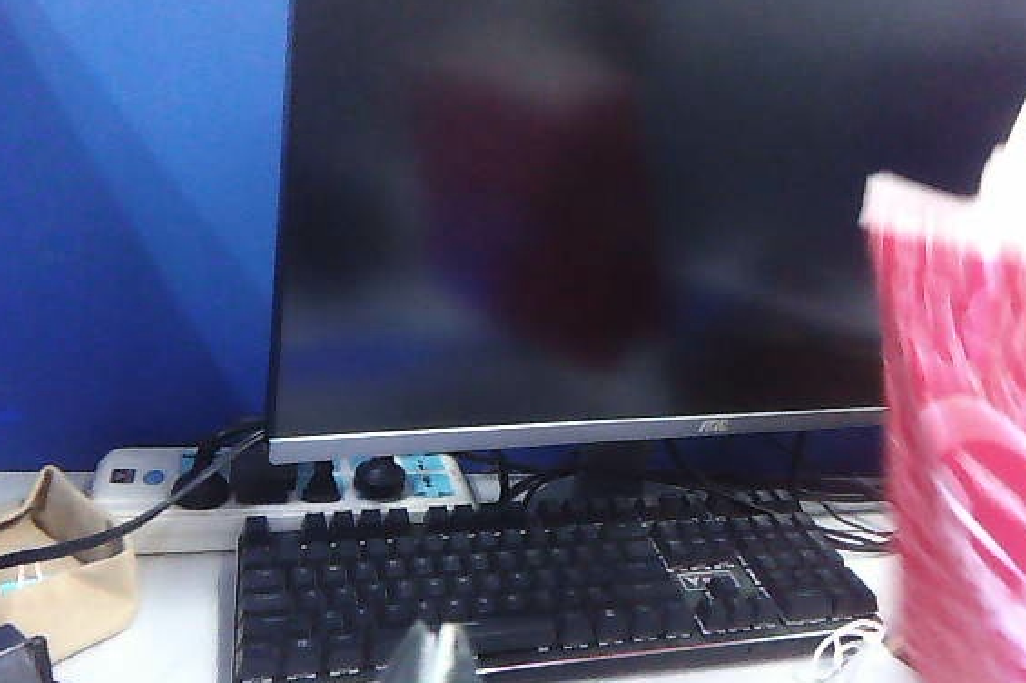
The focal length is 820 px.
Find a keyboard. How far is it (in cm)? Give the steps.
Position in the image: (600, 585)
Edges: (235, 617), (839, 556)
Apparent size = √((839 - 235)² + (617 - 556)²) = 607 px
Real size ≈ 42.6 cm
Distance from the camera = focal length · real size / apparent size = 820 · 42.6 / 607 = 57.5 cm
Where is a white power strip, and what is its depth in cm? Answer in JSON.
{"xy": [131, 476], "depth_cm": 60.5}
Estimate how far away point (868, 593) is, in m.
0.58
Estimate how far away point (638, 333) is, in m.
0.54
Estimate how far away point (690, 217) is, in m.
0.52
